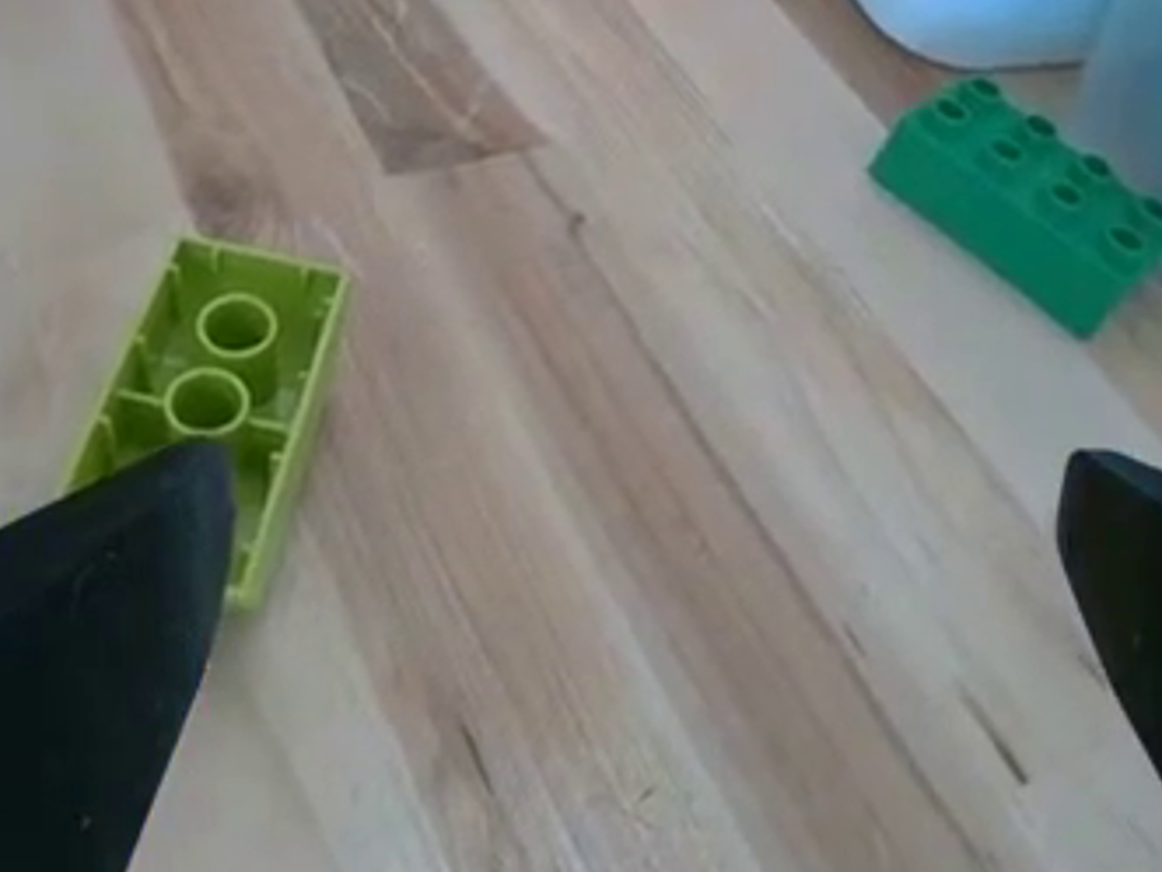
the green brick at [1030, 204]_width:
3 centimeters.
